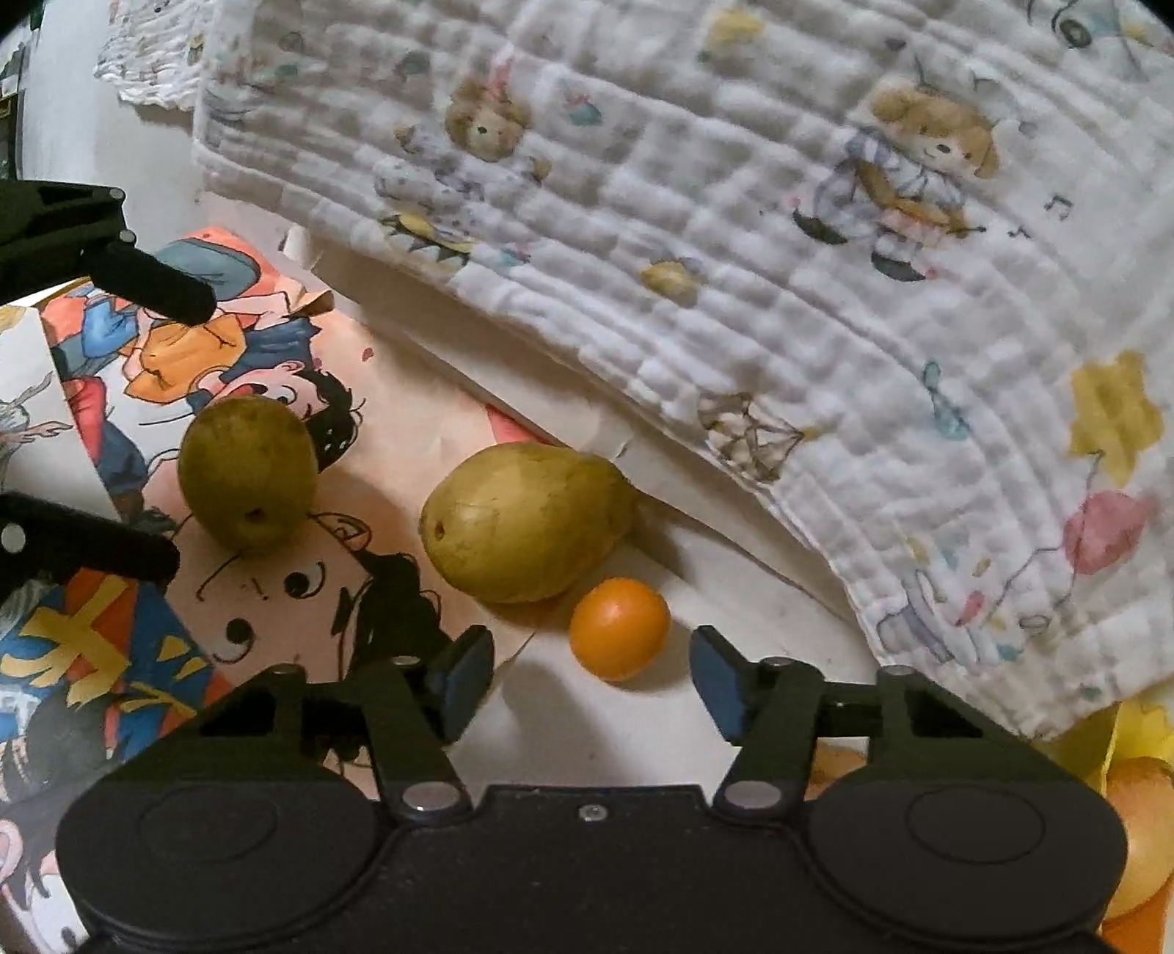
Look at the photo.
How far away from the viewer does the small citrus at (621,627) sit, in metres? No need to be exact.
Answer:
Looks like 0.17 m.
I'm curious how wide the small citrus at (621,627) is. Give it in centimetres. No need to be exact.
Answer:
Just about 3 cm.
